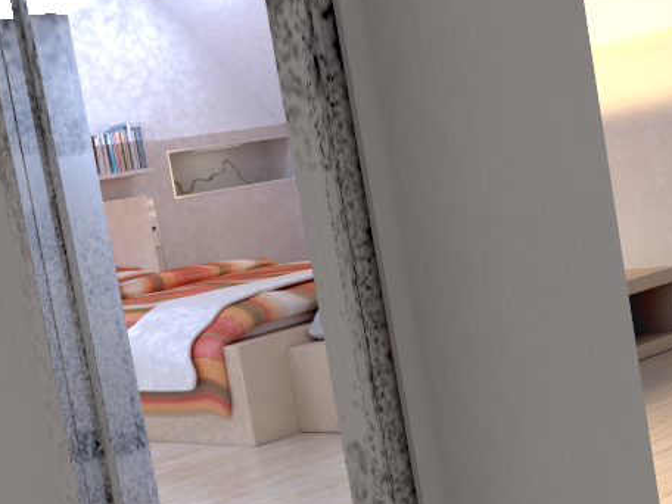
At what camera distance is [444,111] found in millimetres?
2118

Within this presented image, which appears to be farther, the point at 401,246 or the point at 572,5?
the point at 401,246

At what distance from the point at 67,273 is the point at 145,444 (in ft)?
1.40

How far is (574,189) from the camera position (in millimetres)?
1961

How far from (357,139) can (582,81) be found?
424 mm

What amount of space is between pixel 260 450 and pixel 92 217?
1754 mm

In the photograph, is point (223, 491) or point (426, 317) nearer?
point (426, 317)

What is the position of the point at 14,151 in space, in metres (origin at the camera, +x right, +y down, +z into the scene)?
(-0.69, -0.22, 2.79)

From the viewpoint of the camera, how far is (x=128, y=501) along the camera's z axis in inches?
113

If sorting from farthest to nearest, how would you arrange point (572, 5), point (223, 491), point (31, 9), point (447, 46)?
1. point (223, 491)
2. point (31, 9)
3. point (447, 46)
4. point (572, 5)

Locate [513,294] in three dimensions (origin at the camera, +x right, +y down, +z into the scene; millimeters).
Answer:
(278, 67, 2074)

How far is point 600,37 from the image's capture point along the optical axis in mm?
6803

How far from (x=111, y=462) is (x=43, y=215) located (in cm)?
56

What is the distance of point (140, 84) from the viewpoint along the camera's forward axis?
797 cm

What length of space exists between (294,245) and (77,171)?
231 inches

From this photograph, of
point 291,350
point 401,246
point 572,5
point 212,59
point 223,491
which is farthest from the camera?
point 212,59

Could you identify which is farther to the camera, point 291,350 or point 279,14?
point 291,350

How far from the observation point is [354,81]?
2187 millimetres

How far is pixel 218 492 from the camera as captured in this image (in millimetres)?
3854

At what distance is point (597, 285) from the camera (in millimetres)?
1957

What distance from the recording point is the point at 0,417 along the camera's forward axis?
3.39 metres

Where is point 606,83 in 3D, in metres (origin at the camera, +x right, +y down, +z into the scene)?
(1.39, -0.87, 6.94)

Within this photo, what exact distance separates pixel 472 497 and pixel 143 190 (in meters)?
5.94
